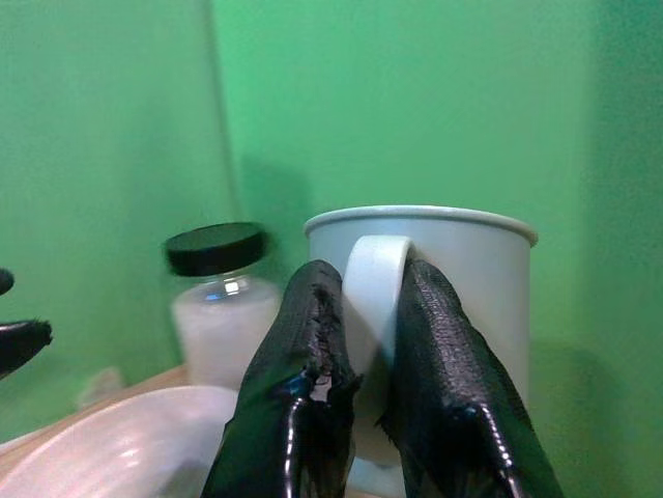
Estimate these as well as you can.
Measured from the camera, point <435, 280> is 8.3 centimeters away.
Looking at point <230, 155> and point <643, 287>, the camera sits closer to point <643, 287>.
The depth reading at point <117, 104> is 42.7 centimeters.
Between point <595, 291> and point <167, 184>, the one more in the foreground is point <595, 291>.
